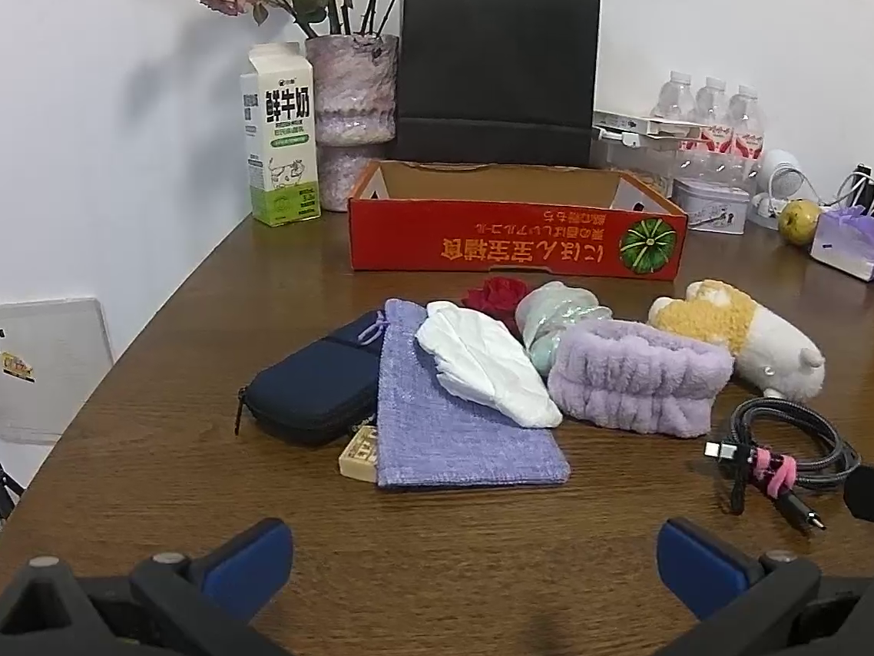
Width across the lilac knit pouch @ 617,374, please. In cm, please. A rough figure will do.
About 6 centimetres
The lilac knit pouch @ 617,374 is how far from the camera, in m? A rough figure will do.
About 0.31 metres
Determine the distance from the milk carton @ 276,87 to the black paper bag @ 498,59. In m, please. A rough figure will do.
About 0.28 metres
